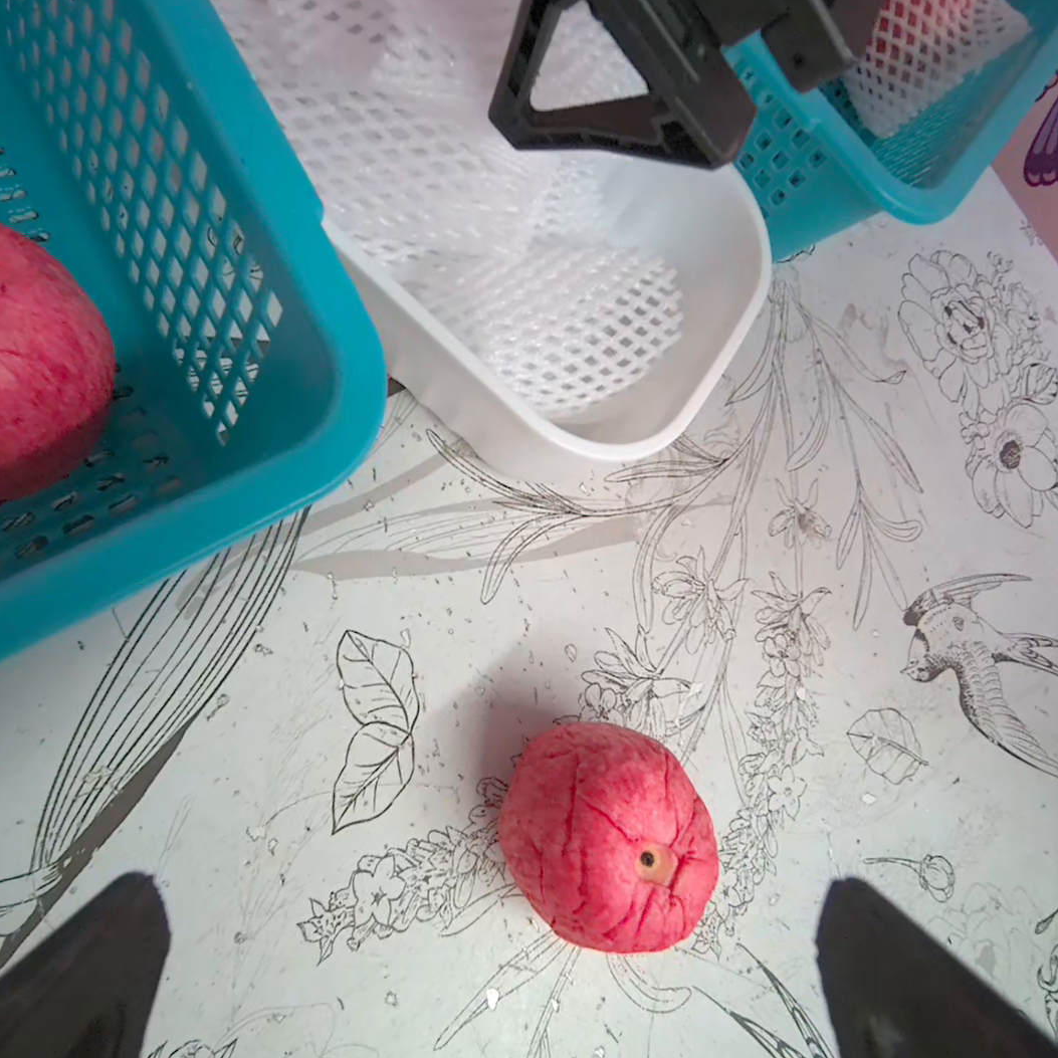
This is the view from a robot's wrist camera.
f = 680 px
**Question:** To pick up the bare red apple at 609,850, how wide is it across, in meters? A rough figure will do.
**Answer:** About 0.07 m.

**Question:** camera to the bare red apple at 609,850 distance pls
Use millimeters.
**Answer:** About 205 mm.

